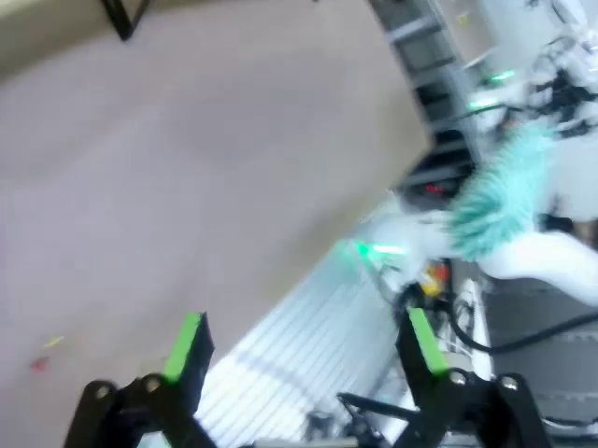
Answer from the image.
- Roughly how far is pixel x=149, y=146 from pixel x=64, y=75 in the actual scene in centimetres? Digits only.
= 14.7
- Roughly how far is pixel x=21, y=185 from pixel x=87, y=430 in the actual scene in centimetres? Digits only.
= 33.2
- Roughly how far is pixel x=51, y=234 from pixel x=229, y=246 in the actual scene in centimetres? Digits only.
= 22.7
- Depth reading at pixel x=254, y=93 in centimetres? Digits only.
= 48.8
- depth from camera for pixel x=87, y=430
(in centimetres) Digits only.
= 6.6
- So how far away from us is pixel x=21, y=185 in this picture in centimetres? Digits only.
= 27.2
